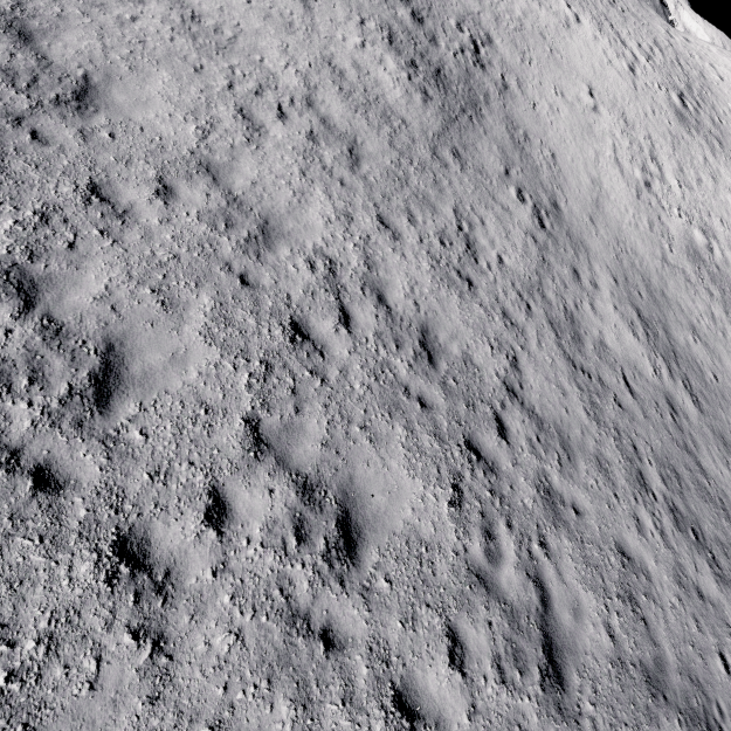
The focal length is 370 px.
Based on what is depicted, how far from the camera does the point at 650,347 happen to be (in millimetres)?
12739

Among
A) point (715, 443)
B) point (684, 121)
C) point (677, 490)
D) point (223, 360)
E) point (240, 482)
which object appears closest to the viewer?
point (240, 482)

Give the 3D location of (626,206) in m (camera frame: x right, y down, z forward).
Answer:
(11.74, -7.17, 16.73)

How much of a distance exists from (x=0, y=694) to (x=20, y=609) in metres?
0.69

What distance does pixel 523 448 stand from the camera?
26.7 feet

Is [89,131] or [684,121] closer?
[89,131]

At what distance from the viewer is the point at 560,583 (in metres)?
6.98

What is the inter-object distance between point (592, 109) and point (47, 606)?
1036 inches

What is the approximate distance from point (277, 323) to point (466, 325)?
4625mm

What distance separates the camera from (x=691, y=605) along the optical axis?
322 inches

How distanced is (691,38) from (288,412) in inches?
1990

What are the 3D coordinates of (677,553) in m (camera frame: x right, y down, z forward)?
(7.31, 4.40, 8.76)

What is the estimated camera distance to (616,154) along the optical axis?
18293 mm

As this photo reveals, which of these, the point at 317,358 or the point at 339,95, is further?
the point at 339,95

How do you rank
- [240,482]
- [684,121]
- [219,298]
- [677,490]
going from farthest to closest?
[684,121] > [677,490] > [219,298] > [240,482]

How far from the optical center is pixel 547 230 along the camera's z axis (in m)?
12.8

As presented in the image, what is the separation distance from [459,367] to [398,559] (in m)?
4.20

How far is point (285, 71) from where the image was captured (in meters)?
10.0

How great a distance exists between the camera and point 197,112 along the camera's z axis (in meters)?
8.16

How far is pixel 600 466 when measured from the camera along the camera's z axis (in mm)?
8994

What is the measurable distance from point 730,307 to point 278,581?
22.7 metres

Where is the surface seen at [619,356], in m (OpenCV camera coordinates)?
(7.96, -0.30, 11.70)

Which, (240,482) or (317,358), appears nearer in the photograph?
(240,482)
